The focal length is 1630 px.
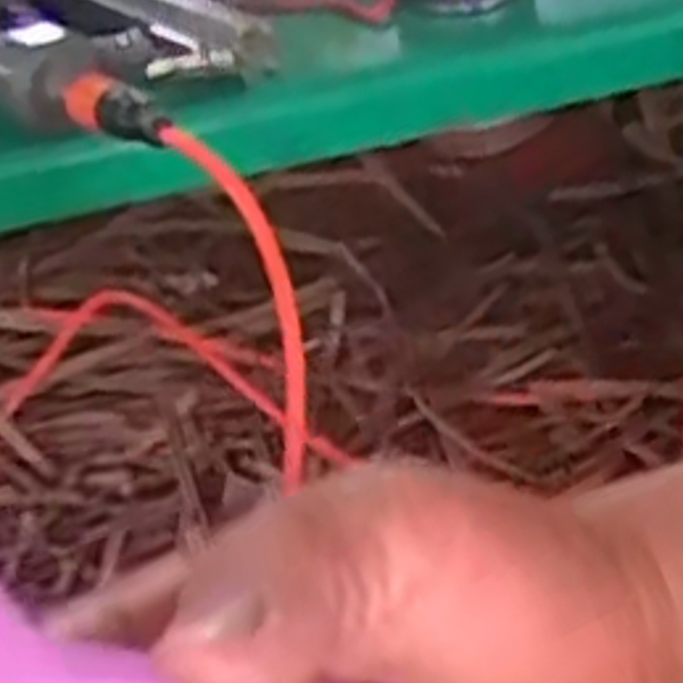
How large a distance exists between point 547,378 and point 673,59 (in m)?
0.583

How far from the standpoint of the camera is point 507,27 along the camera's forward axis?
0.983 meters

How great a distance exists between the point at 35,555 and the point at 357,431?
0.308 metres

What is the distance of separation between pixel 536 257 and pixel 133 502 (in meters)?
0.524

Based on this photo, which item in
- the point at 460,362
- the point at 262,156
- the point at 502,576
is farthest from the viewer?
the point at 460,362

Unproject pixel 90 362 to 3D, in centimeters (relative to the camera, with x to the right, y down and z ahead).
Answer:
(-24.4, 2.2, 163.5)

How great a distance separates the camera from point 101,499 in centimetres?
153.9

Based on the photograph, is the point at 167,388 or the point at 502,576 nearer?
the point at 502,576

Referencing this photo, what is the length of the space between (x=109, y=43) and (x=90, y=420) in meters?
0.712

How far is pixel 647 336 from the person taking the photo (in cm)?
155.1

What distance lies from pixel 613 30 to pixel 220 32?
230 millimetres

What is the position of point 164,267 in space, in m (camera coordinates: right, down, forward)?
(-0.194, -0.080, 1.856)

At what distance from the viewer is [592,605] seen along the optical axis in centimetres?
27.1

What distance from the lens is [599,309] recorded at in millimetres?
1612

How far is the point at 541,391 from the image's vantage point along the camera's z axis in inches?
59.22

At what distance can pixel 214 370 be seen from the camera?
5.450 feet

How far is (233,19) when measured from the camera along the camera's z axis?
962mm

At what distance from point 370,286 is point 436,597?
1.506 m

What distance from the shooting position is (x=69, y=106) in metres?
0.899

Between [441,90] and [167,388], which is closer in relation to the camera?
[441,90]

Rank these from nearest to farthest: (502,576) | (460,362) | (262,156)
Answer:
1. (502,576)
2. (262,156)
3. (460,362)

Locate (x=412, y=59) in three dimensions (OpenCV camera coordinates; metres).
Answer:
(0.043, -0.164, 0.977)
